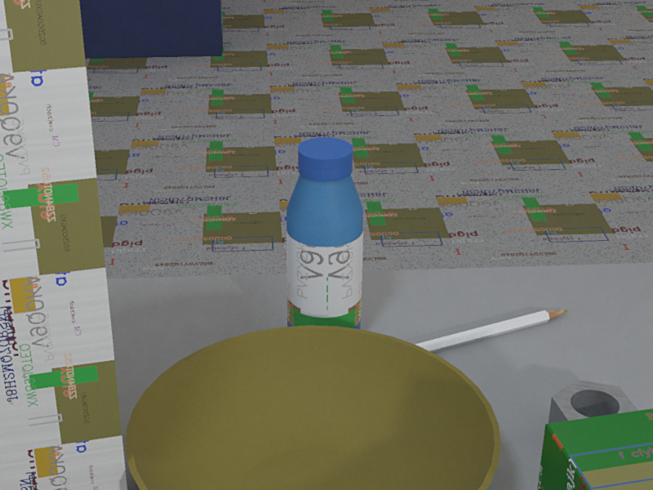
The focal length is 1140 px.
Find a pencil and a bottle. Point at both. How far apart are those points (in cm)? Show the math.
Pencil: at (490, 331), depth ≈ 67.6 cm
Bottle: at (324, 238), depth ≈ 62.2 cm
Gap in the image plane ≈ 11.2 cm
Depth gap = 67.6 - 62.2 = 5.4 cm
Straight-line distance = sqrt(gap in the image plane^2 + depth gap^2) = sqrt(11.2^2 + 5.4^2) = 12.4 cm
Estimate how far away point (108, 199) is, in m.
2.53
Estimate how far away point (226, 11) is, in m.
3.73
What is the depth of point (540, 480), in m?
0.49
